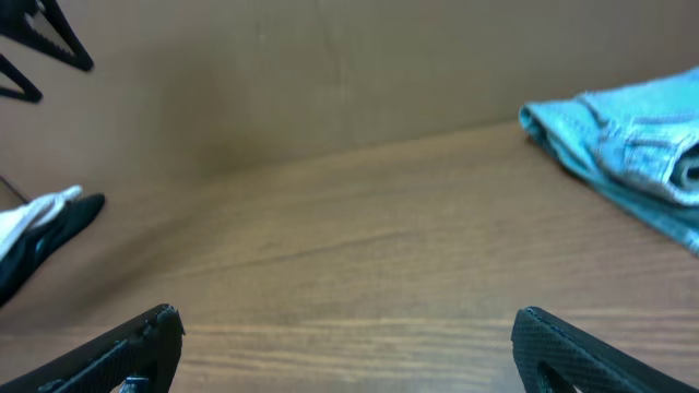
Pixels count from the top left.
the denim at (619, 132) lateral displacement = Right: 25.3 cm.
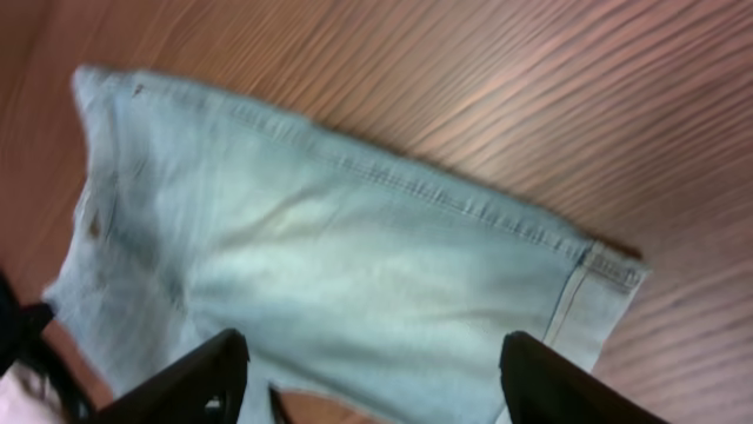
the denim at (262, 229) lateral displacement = Left: 10.3 cm.
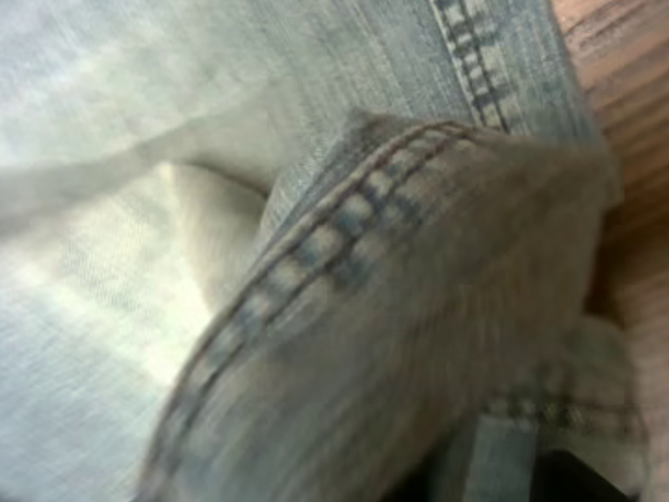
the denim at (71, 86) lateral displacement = Left: 8.6 cm.
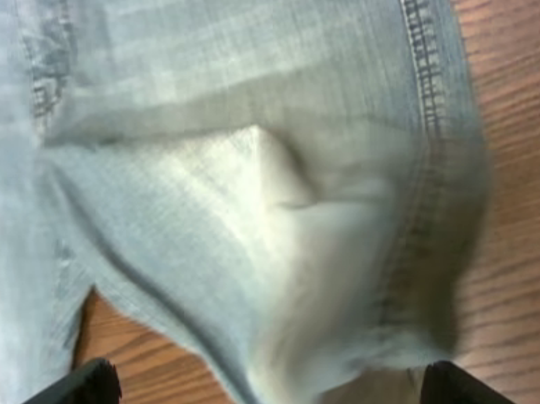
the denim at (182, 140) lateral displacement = Left: 5.3 cm.
